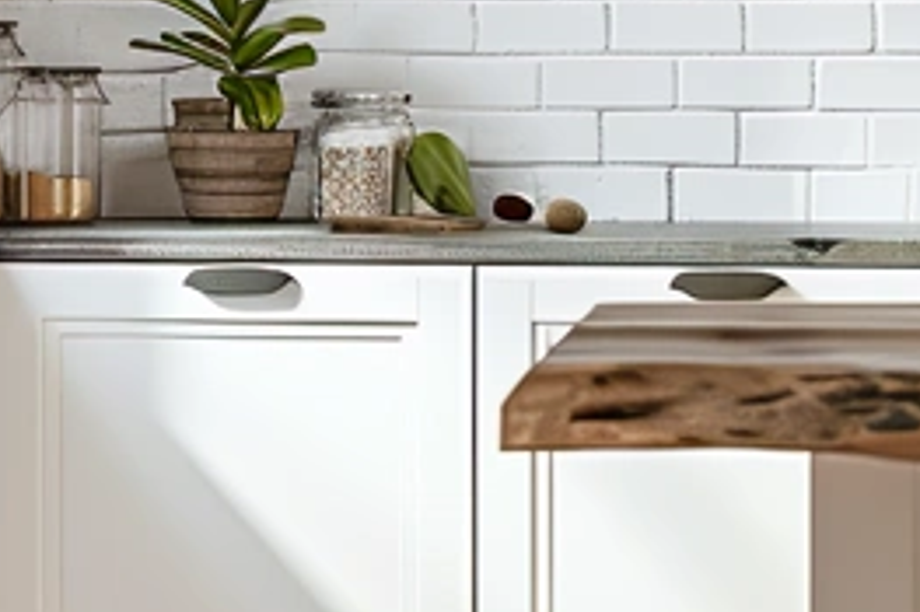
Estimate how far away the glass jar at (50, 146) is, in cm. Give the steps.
Edge pixels: (59, 68), (51, 224)
Physical span ≈ 21.5 cm
Apparent span = √((59 - 51)² + (224 - 68)²) = 156 px
Focal length ≈ 3040 px
Depth = focal length · physical span / apparent span = 3040 · 21.5 / 156 = 419.0 cm
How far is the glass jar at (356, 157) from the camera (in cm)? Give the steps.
Edge pixels: (362, 90), (362, 219)
Physical span ≈ 17.5 cm
Apparent span = 219 - 90 = 129 px
Depth = focal length · physical span / apparent span = 3040 · 17.5 / 129 = 412.4 cm
